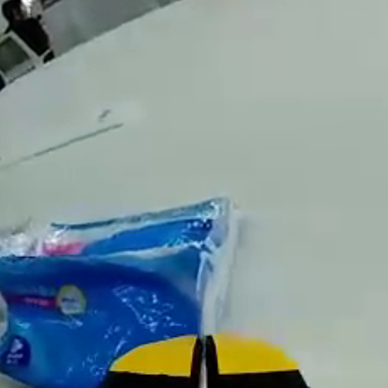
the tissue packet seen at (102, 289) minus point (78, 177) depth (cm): -14.7
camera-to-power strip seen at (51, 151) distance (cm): 39.2
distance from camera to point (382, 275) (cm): 13.3
